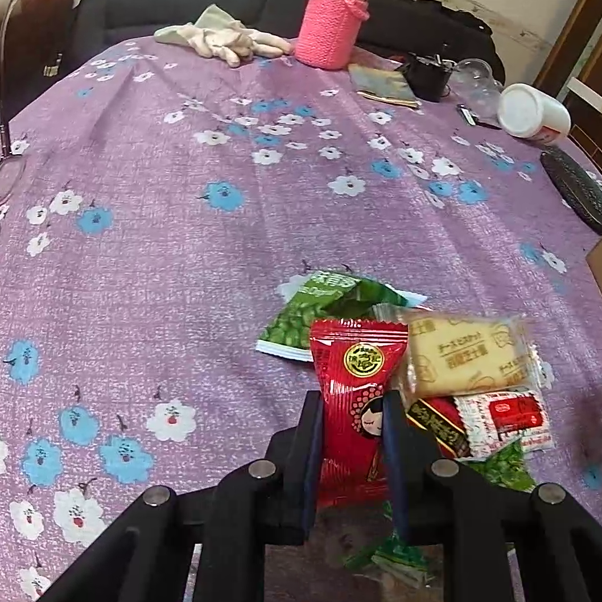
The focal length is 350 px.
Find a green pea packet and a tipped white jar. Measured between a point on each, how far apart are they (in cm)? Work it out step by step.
Green pea packet: pixel (321, 308), depth ≈ 13.5 cm
Tipped white jar: pixel (531, 111), depth ≈ 39.3 cm
Offset in the image plane ≈ 38.9 cm
Depth offset = 39.3 - 13.5 = 25.8 cm
Distance = √(offset in the image plane² + depth offset²) = √(38.9² + 25.8²) = 46.7 cm
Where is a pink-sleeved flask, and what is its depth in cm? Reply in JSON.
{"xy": [332, 24], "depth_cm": 34.0}
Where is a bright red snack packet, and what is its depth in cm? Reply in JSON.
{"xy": [358, 370], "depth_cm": 11.7}
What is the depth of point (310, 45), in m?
0.367
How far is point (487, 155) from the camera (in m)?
0.353
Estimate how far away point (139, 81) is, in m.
0.265
